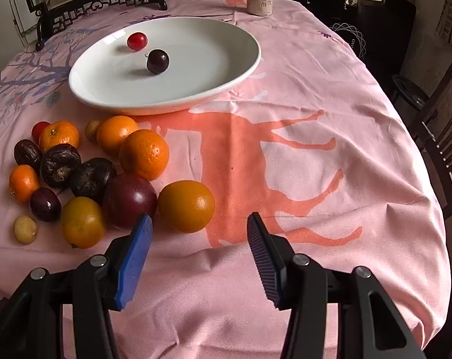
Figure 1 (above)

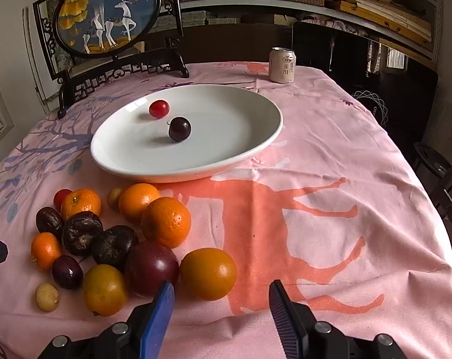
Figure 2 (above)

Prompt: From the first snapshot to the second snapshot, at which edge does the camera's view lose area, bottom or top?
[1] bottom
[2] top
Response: 1

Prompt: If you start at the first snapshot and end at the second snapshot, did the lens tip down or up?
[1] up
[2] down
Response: 1

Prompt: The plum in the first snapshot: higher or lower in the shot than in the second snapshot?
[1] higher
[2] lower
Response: 1

